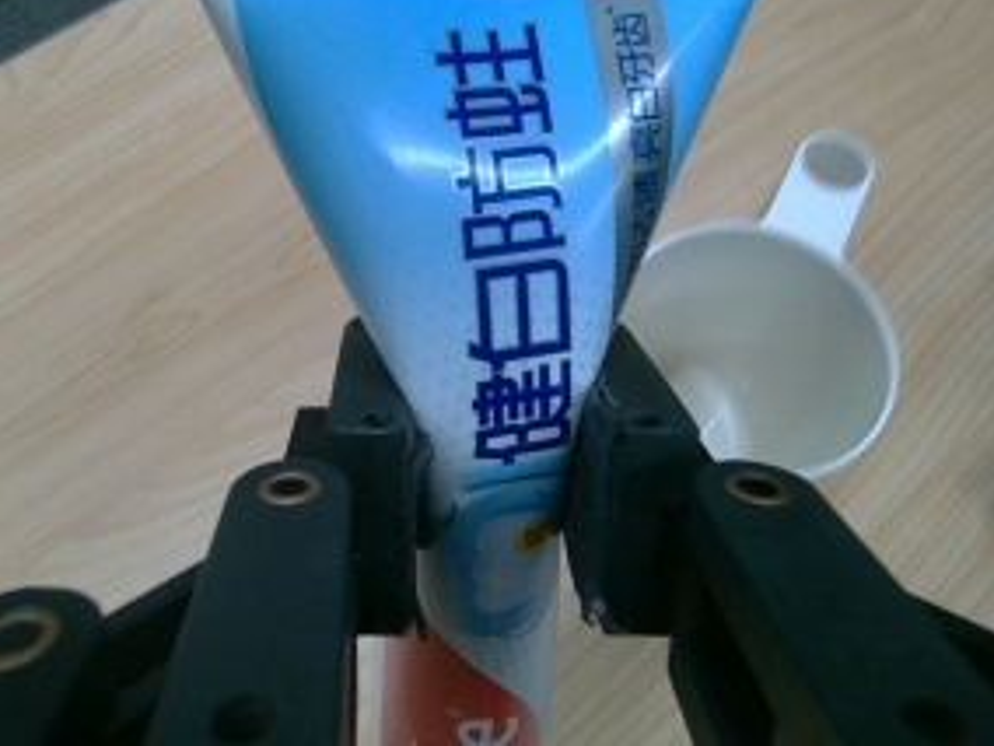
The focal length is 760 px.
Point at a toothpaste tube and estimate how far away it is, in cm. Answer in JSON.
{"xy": [477, 50], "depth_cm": 7.6}
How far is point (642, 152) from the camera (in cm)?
7.9
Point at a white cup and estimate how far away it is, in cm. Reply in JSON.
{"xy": [754, 316], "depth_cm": 24.9}
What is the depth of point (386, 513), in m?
0.080
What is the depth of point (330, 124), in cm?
7.7
